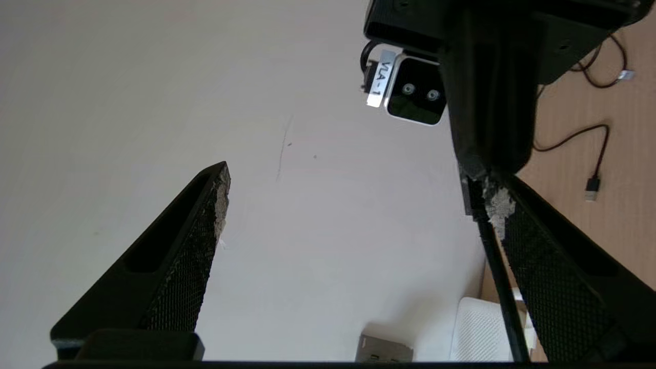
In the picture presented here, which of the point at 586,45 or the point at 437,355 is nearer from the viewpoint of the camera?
the point at 586,45

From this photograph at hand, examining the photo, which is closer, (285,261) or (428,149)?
(285,261)

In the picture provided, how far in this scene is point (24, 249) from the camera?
1.469 ft

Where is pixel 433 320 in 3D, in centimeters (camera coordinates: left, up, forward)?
(-16.9, -20.8, 53.0)

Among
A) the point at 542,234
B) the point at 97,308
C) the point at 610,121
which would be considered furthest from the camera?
the point at 610,121

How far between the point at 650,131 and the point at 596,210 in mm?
100

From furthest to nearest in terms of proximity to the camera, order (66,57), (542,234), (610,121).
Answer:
(66,57) > (610,121) > (542,234)

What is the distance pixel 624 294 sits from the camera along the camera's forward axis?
7.0 cm

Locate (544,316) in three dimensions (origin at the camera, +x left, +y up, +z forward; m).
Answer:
(-0.058, -0.034, 0.089)

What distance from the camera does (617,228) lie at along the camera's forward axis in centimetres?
36.6

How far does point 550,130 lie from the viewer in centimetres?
50.8

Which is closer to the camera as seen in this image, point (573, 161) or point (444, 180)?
point (573, 161)

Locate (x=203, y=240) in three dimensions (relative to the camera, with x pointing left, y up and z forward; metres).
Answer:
(0.036, -0.015, 0.097)

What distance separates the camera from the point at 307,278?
50.0 centimetres

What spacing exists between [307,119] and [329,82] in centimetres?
7.9

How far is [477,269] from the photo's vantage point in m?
0.564

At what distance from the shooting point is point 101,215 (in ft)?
1.543

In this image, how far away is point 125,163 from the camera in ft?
1.599

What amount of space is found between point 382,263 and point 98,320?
494mm

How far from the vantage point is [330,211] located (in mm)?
527

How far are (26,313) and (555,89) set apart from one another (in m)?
0.824

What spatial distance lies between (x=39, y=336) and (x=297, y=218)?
0.369 meters

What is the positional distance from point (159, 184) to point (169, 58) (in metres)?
0.204
